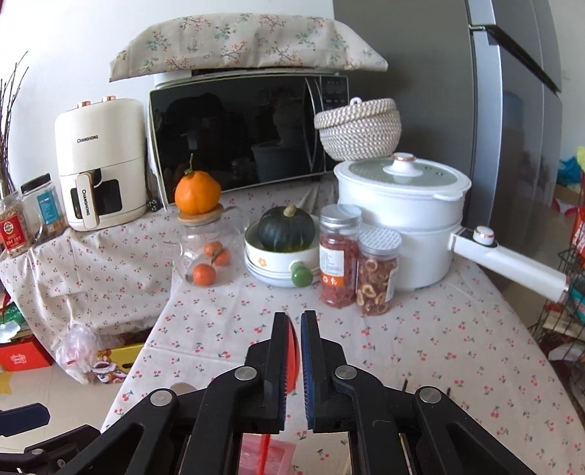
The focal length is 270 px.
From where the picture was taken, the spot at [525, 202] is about 625 millimeters away.
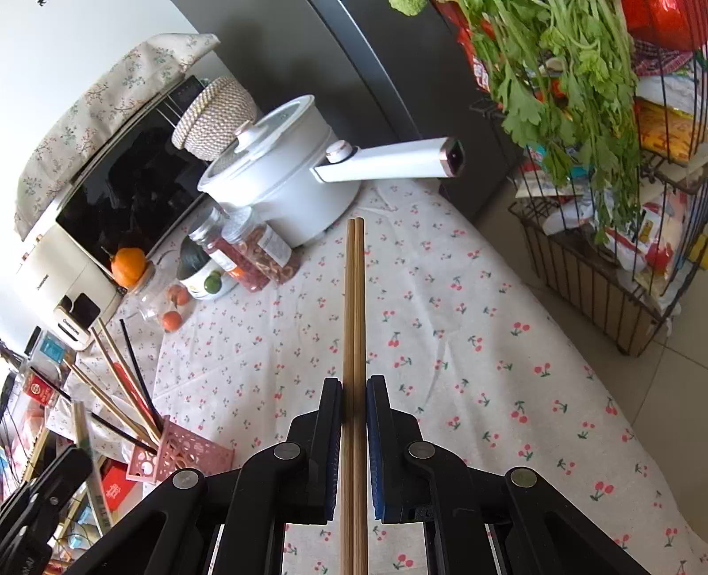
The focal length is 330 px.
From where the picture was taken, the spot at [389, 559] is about 197 millimeters away.
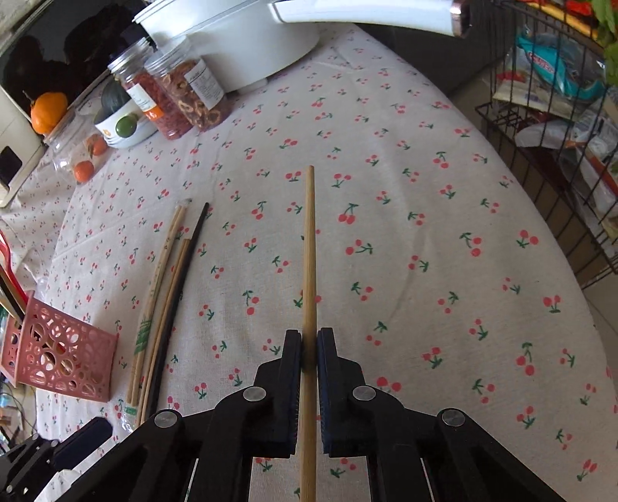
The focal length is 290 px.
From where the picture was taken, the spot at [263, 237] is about 220 millimeters away.
